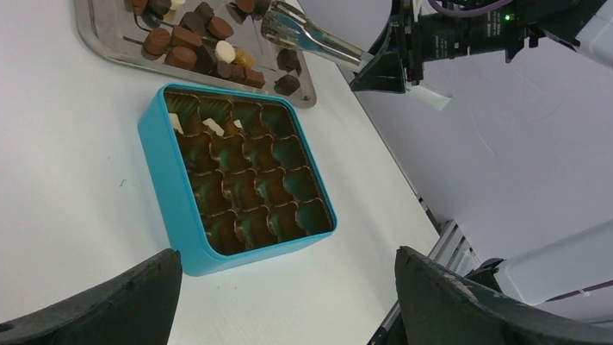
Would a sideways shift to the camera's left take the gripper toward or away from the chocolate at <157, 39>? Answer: toward
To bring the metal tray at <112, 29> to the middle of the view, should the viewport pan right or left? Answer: left
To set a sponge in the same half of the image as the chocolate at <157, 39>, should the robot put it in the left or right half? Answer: left
